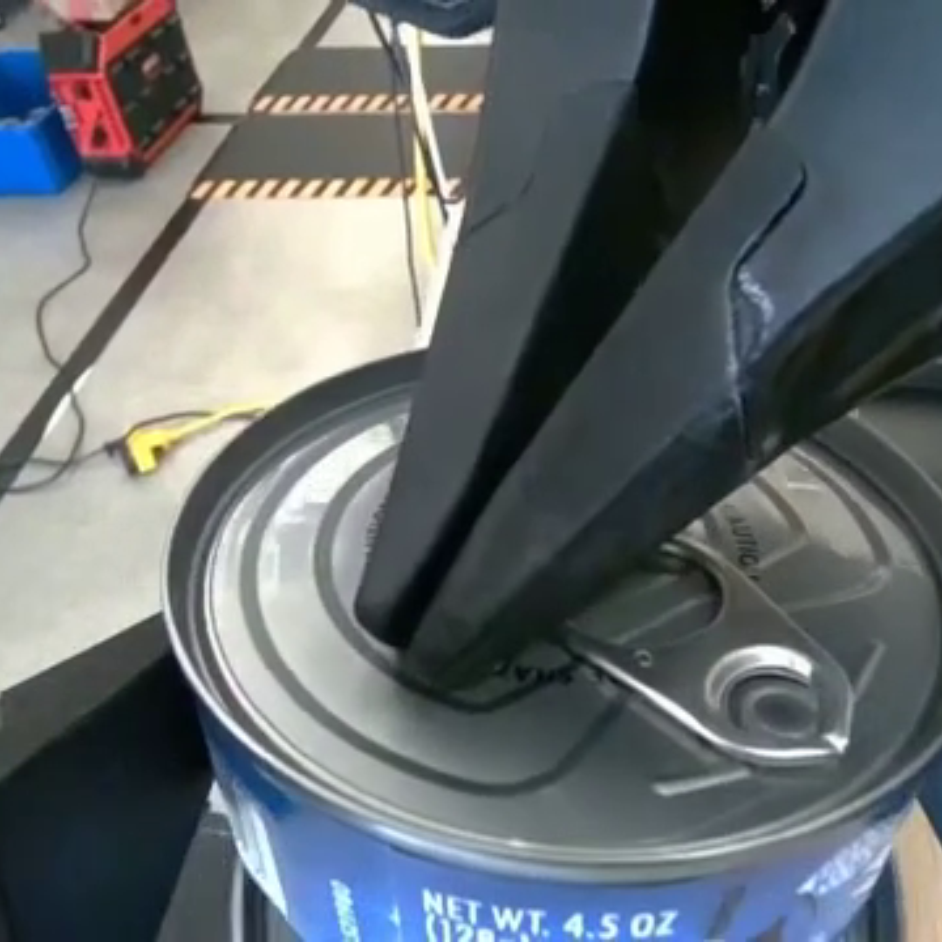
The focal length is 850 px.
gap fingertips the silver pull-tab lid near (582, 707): 3.2 cm
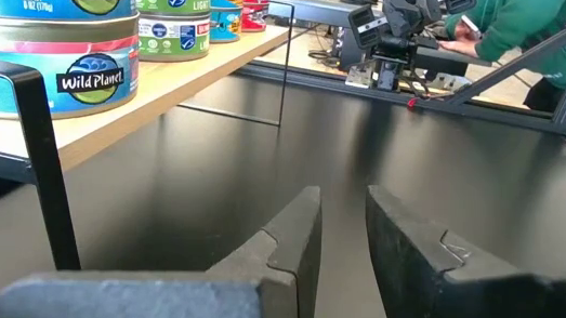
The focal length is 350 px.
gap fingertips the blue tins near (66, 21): 14.2 cm
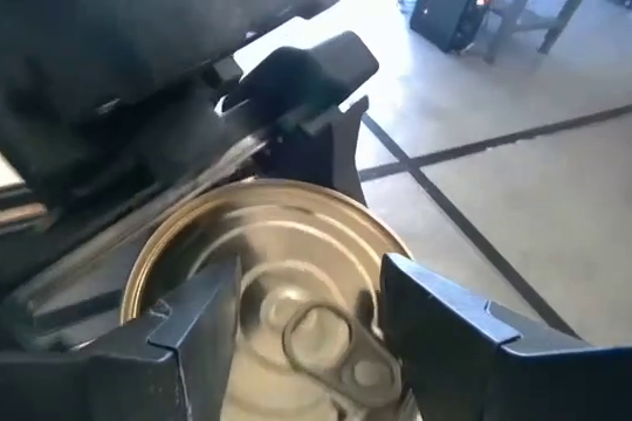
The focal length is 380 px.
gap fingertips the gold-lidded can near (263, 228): 2.3 cm
